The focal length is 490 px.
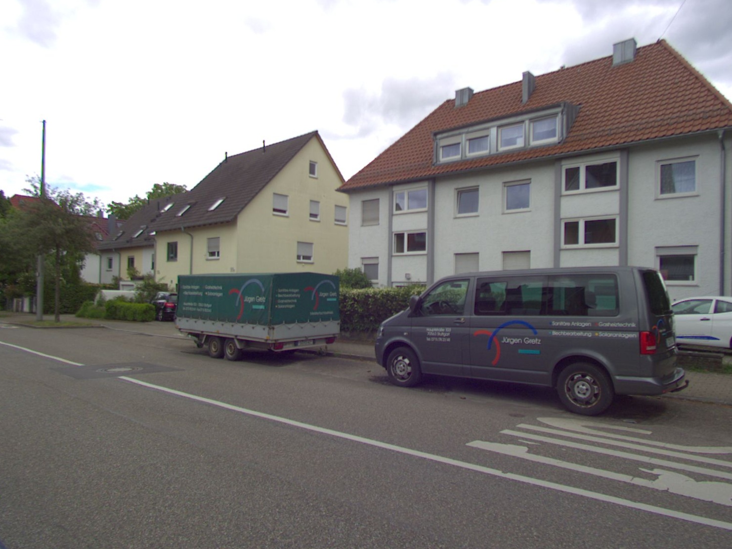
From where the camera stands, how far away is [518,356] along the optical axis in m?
7.07

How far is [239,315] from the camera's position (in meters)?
11.3

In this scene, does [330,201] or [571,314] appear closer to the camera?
[571,314]

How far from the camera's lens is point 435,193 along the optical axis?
2194 centimetres

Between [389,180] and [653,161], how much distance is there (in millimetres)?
10938

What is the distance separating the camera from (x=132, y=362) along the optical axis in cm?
1154

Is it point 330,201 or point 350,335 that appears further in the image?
point 330,201

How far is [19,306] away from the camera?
37.7 metres

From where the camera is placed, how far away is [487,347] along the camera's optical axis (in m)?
7.46

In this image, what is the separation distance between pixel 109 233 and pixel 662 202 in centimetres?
6042

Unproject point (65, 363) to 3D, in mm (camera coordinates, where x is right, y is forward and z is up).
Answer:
(-6717, 10926, -1945)

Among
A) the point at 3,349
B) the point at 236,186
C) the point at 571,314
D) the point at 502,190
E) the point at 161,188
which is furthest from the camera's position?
the point at 161,188

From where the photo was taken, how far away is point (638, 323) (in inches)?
243

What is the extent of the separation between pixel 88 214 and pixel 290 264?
11428 millimetres

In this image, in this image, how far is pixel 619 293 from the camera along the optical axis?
6.29m

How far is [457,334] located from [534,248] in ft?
40.7

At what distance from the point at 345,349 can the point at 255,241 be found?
16903 millimetres

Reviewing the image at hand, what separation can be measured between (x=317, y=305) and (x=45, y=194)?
64.5 feet

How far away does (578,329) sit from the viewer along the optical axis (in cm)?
661

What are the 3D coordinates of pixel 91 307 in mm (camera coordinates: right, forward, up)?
(-16717, 29846, -1943)

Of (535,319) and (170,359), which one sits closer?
(535,319)

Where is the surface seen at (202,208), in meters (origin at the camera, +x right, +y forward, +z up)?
(-10.65, 31.99, 4.19)

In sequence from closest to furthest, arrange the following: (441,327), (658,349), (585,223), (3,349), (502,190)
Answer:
1. (658,349)
2. (441,327)
3. (3,349)
4. (585,223)
5. (502,190)
